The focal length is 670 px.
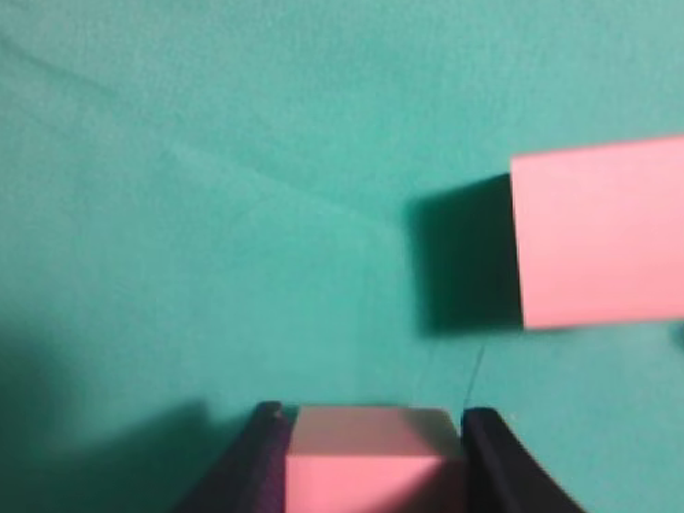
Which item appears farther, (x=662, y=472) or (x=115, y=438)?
(x=115, y=438)

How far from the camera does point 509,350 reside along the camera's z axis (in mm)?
146

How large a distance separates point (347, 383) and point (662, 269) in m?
0.074

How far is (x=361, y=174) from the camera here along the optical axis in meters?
0.152

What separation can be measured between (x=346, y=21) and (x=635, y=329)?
92 mm

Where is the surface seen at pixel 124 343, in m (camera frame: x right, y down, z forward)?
(-0.053, 0.021, 0.169)

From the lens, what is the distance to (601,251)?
11.1 cm

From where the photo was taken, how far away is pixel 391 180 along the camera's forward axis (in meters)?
0.150

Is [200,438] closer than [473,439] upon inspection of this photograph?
No

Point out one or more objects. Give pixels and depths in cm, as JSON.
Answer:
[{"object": "resting cube", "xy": [609, 233], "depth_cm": 11.1}, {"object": "held cube", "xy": [374, 499], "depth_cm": 10.8}]

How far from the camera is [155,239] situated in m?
0.166

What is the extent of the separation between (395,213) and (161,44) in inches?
2.73

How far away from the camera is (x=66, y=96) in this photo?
0.170m

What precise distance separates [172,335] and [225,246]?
26 millimetres

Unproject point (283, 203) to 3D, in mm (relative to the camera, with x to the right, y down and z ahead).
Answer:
(-14, -12, 157)

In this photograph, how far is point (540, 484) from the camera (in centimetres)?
8.9

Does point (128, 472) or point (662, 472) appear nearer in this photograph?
point (662, 472)

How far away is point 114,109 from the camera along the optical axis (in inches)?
6.57
